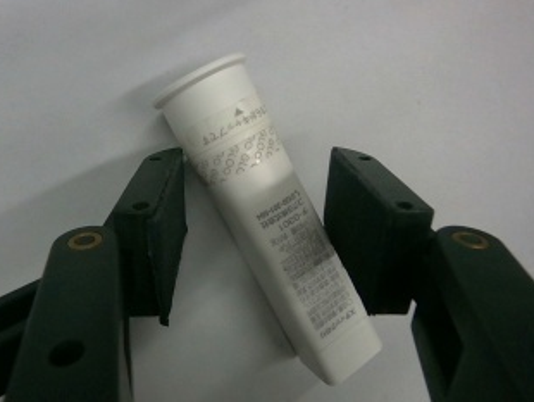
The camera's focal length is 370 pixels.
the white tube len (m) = 0.089
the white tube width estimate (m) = 0.022
